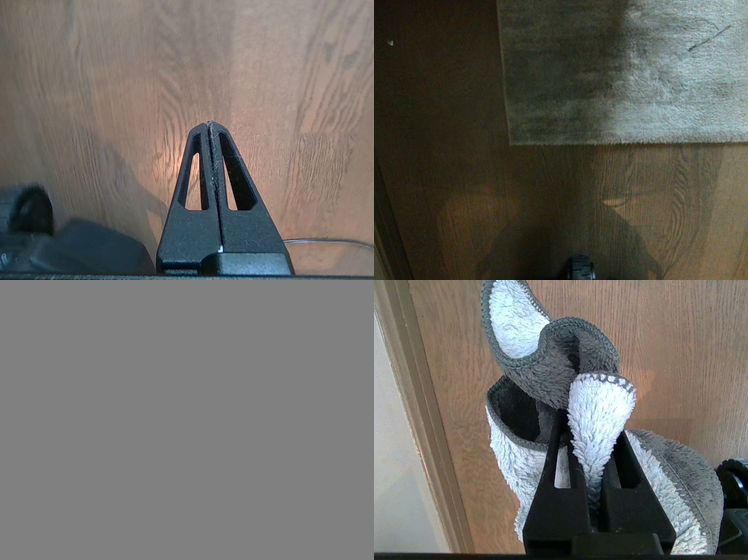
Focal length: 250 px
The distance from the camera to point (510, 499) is 58.1 cm.
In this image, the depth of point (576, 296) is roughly 41.3 cm.
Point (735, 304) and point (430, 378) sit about 53.4 cm from each other.
